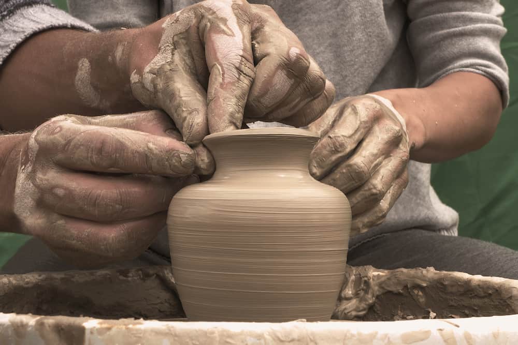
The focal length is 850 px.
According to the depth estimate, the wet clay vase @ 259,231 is 0.651 m from the camera.
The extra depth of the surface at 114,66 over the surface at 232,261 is 0.159 m.
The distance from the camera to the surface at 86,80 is 0.868 m.
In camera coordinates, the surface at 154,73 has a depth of 0.738 m.
